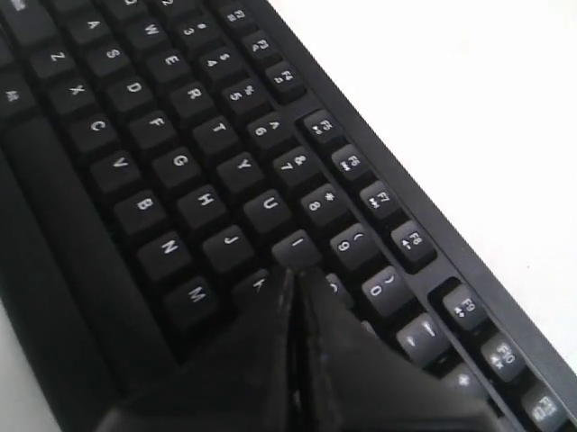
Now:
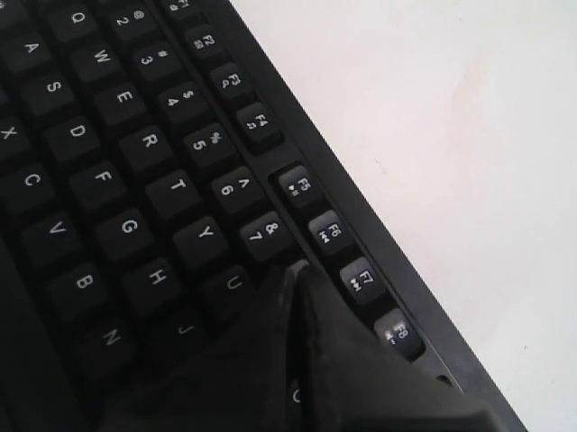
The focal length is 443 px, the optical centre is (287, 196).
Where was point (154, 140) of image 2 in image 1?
[198, 93]
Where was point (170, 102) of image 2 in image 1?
[209, 63]
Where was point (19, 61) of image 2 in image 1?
[83, 35]
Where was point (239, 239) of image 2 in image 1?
[272, 169]
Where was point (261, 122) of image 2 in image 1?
[287, 77]
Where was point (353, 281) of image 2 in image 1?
[374, 200]
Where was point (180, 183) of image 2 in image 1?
[221, 126]
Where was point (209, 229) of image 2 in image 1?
[247, 161]
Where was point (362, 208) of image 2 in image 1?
[378, 144]
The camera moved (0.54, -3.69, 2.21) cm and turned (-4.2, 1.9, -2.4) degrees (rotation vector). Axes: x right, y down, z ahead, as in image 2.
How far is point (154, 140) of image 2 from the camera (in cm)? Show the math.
In image 1: (198, 93)
Lens distortion: small
With the camera's turn undone = (198, 93) rotated by (4.2, -1.9, 2.4) degrees = (186, 53)
Disparity in y = 53 - 140 = -87 px
Pixels from centre = 53 - 196 = -143 px
Depth = (focal length · move down - pixels from centre · move ahead) / disparity = (443 · (-3.69) - (-143) · 2.21) / (-87) = (-1634.67 - (-316.03)) / (-87) = -1318.64 / (-87) = 15.2 cm
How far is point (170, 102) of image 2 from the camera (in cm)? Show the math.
In image 1: (209, 63)
Lens distortion: small
With the camera's turn undone = (209, 63) rotated by (4.2, -1.9, 2.4) degrees = (198, 22)
Disparity in y = 22 - 102 = -80 px
Pixels from centre = 22 - 196 = -174 px
Depth = (focal length · move down - pixels from centre · move ahead) / disparity = (443 · (-3.69) - (-174) · 2.21) / (-80) = (-1634.67 - (-384.54)) / (-80) = -1250.13 / (-80) = 15.6 cm
